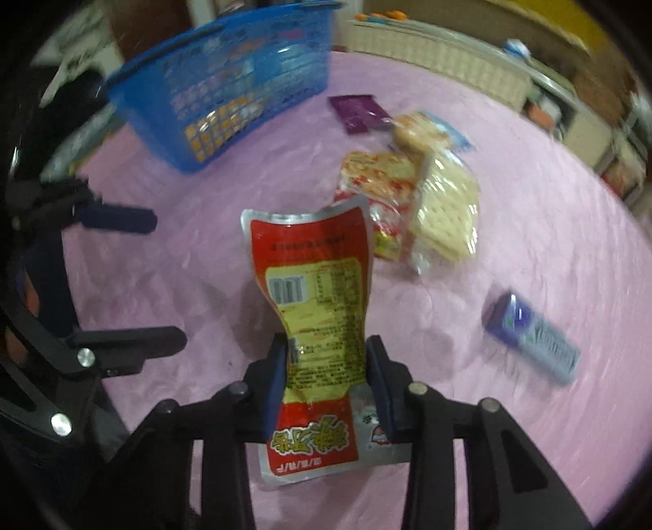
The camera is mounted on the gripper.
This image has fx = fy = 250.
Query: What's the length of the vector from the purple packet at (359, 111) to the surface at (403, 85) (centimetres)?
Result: Around 12.8 centimetres, point to point.
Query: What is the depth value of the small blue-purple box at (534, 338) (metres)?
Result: Around 0.107 metres.
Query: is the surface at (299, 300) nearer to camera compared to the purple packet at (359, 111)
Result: Yep.
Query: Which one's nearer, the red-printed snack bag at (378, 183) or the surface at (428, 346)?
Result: Should be the surface at (428, 346).
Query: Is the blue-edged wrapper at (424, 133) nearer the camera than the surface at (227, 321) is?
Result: Nope.
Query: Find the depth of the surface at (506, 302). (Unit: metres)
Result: The camera is 0.118 metres from the surface at (506, 302).
